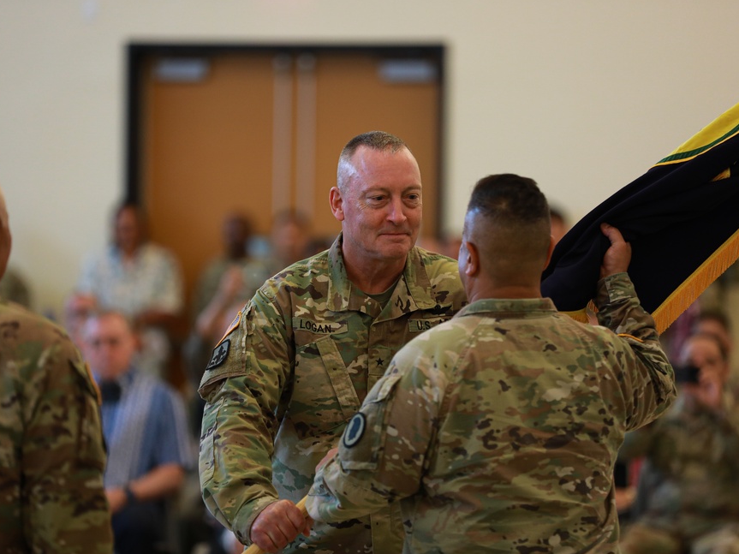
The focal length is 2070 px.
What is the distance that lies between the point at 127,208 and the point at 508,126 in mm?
2761

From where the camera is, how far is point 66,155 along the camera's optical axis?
1530cm

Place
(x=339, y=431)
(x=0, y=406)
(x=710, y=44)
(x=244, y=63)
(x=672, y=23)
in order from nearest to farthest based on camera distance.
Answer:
1. (x=0, y=406)
2. (x=339, y=431)
3. (x=710, y=44)
4. (x=672, y=23)
5. (x=244, y=63)

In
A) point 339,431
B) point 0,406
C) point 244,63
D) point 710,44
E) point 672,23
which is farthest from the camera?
point 244,63

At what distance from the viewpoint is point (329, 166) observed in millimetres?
15531

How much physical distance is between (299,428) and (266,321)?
29cm

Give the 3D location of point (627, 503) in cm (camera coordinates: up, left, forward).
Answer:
(-112, -128, 1027)

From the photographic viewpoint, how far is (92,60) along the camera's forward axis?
599 inches

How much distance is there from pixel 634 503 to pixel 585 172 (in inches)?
142

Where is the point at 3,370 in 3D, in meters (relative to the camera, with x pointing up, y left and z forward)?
(-0.17, 0.68, 3.82)

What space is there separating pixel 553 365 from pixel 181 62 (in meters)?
11.6

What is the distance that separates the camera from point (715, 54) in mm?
7722

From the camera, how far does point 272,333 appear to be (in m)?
5.26

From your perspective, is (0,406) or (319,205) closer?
(0,406)

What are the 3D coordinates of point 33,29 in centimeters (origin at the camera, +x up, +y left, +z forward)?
(182, 247, 1523)

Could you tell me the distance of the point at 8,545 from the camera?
152 inches

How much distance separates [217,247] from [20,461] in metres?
11.9

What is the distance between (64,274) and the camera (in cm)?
1534

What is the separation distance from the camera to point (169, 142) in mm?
15597

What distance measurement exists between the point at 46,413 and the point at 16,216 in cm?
1172

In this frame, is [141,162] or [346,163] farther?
[141,162]

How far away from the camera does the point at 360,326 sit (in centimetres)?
537

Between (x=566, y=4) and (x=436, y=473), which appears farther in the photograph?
(x=566, y=4)
